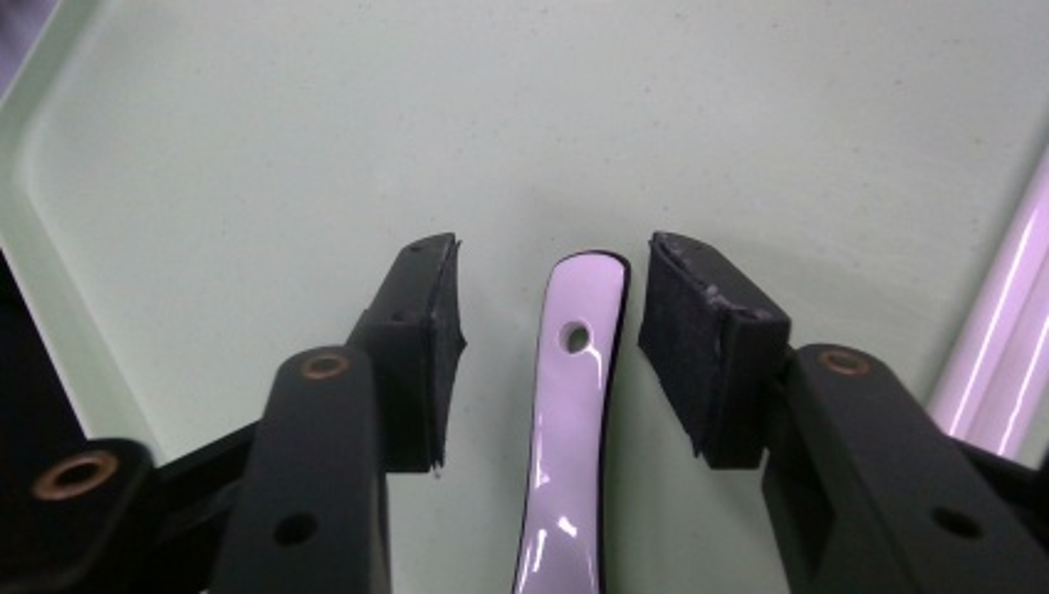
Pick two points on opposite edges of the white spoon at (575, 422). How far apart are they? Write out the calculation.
Actual span ≈ 1.4 cm
Edges: (533, 419), (602, 425)
Apparent span = √((602 - 533)² + (425 - 419)²) = 69 px
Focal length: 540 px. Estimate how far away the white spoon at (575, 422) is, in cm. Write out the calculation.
Distance from the camera = focal length × actual span / apparent span = 540 × 1.4 / 69 = 11.0 cm
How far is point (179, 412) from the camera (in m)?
0.167
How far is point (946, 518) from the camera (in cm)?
5.1
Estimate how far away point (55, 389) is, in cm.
21.2
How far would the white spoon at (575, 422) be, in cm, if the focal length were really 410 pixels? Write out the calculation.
Distance from the camera = focal length × actual span / apparent span = 410 × 1.4 / 69 = 8.3 cm
